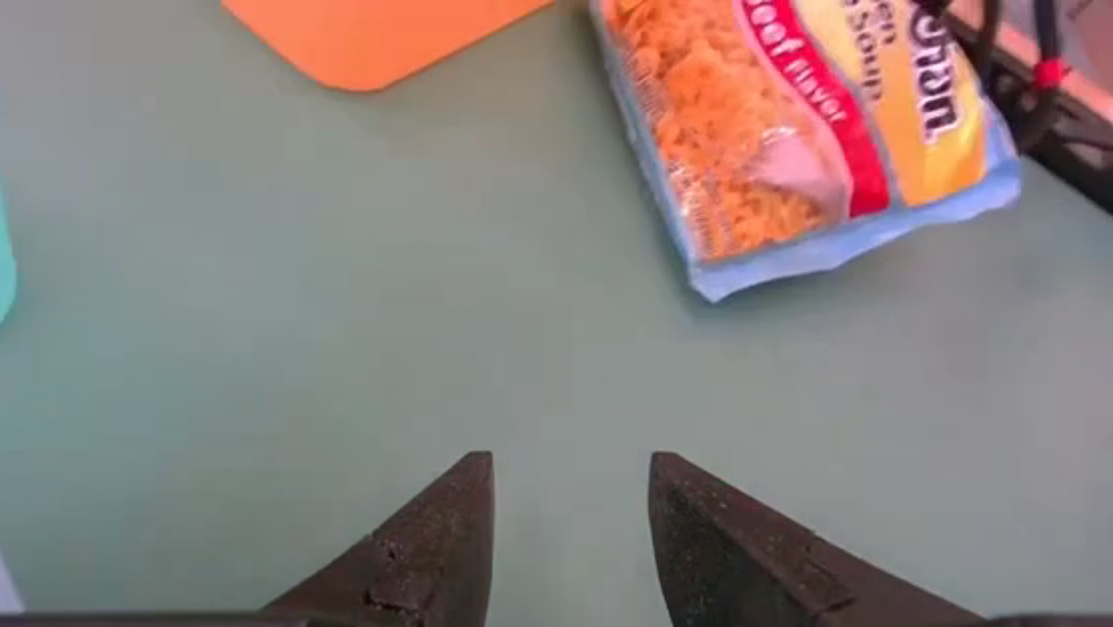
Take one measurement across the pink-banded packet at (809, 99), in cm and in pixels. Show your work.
True size: about 10.8 cm
Edge pixels: (638, 160), (959, 46)
Size in the image = sqrt((959 - 638)^2 + (160 - 46)^2) = 341 px
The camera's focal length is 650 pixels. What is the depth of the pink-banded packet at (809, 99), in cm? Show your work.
Distance from the camera = focal length * true size / size in the image = 650 * 10.8 / 341 = 20.6 cm
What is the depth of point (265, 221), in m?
0.16
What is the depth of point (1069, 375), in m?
0.24
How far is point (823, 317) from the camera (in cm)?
21.4
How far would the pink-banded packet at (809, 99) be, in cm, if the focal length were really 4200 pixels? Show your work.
Distance from the camera = focal length * true size / size in the image = 4200 * 10.8 / 341 = 133.0 cm
